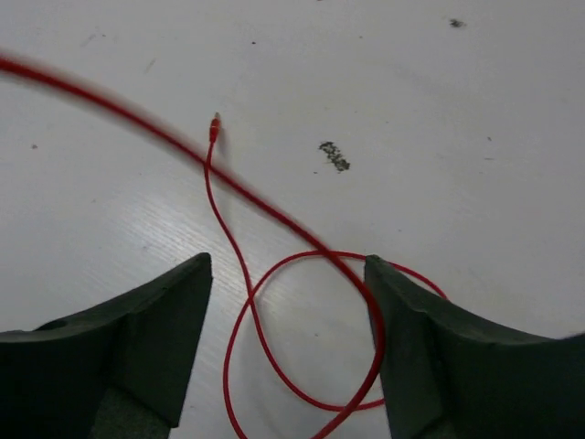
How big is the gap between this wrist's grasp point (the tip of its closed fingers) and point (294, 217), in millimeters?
108

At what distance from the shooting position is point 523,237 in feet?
0.81

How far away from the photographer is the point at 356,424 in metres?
0.21

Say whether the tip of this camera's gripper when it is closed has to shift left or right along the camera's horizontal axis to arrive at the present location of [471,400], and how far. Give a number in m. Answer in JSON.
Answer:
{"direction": "right", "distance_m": 0.034}

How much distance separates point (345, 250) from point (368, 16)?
0.21 metres

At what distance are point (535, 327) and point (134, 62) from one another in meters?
0.36

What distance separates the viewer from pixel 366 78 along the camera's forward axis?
0.957 feet

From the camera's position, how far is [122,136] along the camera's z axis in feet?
0.91

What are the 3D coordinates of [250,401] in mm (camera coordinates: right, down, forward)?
(-31, 113, 219)

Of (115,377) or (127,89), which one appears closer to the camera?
(115,377)

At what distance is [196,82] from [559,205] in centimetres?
29.3

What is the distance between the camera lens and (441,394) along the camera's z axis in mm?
67

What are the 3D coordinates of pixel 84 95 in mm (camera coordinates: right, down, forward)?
(-176, -99, 289)

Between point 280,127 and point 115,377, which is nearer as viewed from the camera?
point 115,377

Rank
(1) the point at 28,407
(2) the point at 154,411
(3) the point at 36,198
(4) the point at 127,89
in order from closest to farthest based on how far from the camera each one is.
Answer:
(1) the point at 28,407 < (2) the point at 154,411 < (3) the point at 36,198 < (4) the point at 127,89

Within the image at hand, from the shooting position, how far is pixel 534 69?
0.961ft

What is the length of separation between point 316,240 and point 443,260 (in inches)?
3.46

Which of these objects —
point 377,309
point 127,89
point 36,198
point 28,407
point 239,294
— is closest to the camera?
point 28,407

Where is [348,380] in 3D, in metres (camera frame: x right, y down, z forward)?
(0.030, 0.101, 0.222)

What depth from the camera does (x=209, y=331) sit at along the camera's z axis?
9.13 inches

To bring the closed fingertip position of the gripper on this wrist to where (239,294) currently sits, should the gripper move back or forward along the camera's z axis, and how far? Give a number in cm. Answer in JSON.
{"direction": "forward", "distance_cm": 9.0}

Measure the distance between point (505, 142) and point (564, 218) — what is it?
6.9cm

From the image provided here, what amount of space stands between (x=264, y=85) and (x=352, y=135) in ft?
0.27

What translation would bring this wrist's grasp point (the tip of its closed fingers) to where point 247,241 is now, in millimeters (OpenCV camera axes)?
(-31, -2, 101)

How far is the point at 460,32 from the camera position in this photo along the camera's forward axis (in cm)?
30.6

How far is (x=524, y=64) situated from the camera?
295mm
